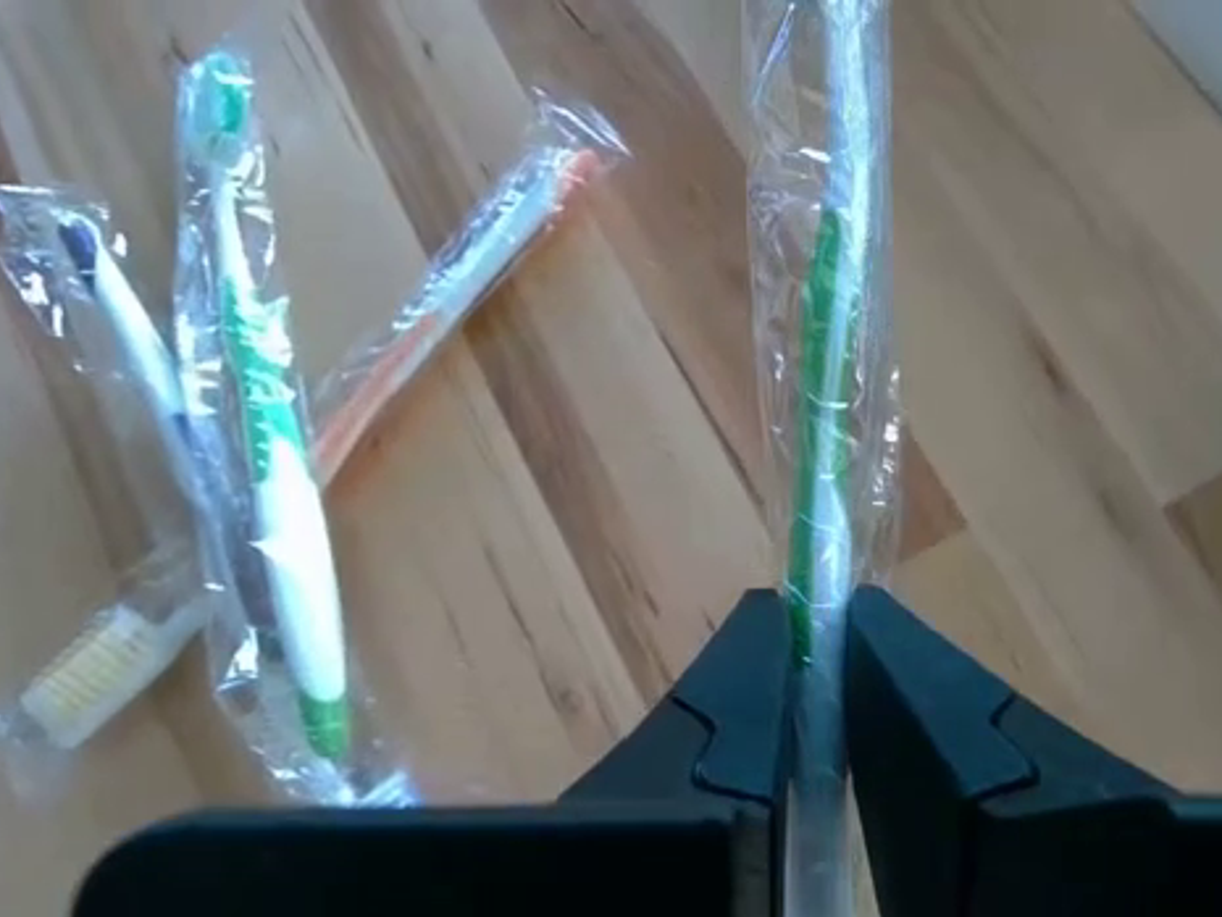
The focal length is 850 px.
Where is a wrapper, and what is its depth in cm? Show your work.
Location: (576, 148)
Endpoints: (315, 417), (595, 110)
Apparent size = √((595 - 315)² + (417 - 110)²) = 416 px
Physical size ≈ 11.0 cm
Distance = focal length · physical size / apparent size = 850 · 11.0 / 416 = 22.5 cm
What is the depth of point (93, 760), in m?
0.186
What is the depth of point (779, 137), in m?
0.108
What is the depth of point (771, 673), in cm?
7.9
